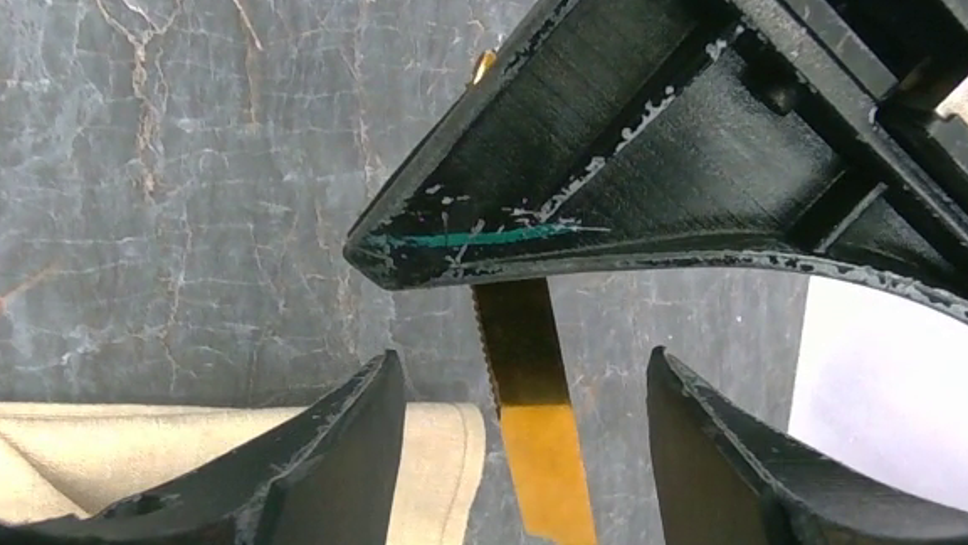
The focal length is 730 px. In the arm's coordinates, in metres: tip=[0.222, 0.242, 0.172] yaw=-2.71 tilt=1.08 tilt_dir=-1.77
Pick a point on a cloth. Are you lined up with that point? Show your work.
Cloth: pixel (24, 463)
Going straight down, the gripper lands at: (519, 365)
Gap right in the image ≈ -0.057 m
Gap up in the image ≈ -0.040 m
Image right, in the arm's axes = (cos(yaw), sin(yaw)) = (cos(-2.71), sin(-2.71)) = (-0.908, -0.418)
Image up, in the arm's axes = (-sin(yaw), cos(yaw)) = (0.418, -0.908)
Move = gap right * image right + gap up * image up = -0.057 * (-0.908, -0.418) + (-0.040) * (0.418, -0.908) = (0.035, 0.060) m
Goal = tip + move = (0.222, 0.242) + (0.035, 0.060) = (0.257, 0.302) m
Length of the move = sqrt(0.035^2 + 0.060^2) = 0.069 m
Lined up (within 0.02 m)? 0.069 >= 0.02, so no
